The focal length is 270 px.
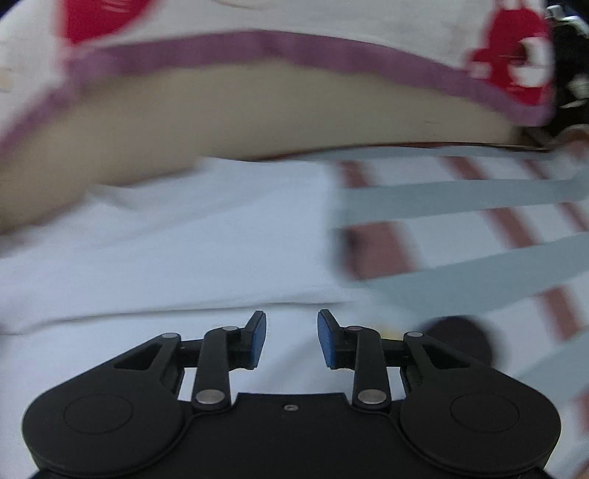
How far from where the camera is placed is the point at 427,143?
40.3 centimetres

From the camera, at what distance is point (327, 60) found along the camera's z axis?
27.9 centimetres

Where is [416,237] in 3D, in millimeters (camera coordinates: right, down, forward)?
(143, -20, 278)

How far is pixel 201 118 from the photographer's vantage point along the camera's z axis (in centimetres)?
33.5

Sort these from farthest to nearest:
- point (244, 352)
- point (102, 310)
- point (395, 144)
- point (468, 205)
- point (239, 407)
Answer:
point (395, 144) > point (468, 205) > point (102, 310) > point (244, 352) > point (239, 407)

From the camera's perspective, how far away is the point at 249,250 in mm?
280

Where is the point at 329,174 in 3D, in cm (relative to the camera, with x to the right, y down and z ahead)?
(5.7, -10.8, 35.3)

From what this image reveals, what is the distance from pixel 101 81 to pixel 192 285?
313 mm

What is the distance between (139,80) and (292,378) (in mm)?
392

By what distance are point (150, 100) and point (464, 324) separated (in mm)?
456

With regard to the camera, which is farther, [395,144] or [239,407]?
[395,144]

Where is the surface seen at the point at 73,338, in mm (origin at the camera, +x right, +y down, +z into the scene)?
(-237, 92, 225)

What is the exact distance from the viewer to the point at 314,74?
1.001ft

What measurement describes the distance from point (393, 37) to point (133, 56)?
12.72 inches

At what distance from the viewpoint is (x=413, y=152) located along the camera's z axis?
0.385 metres

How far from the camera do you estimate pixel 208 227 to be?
0.305 m

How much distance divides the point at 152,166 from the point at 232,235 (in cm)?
21.1

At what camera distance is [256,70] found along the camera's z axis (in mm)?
293

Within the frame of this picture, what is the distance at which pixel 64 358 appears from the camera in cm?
21.0

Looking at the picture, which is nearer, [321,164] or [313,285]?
[313,285]

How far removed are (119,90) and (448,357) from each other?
43.2 cm

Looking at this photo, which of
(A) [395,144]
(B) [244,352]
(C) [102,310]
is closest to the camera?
(B) [244,352]

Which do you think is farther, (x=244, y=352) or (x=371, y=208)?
(x=371, y=208)
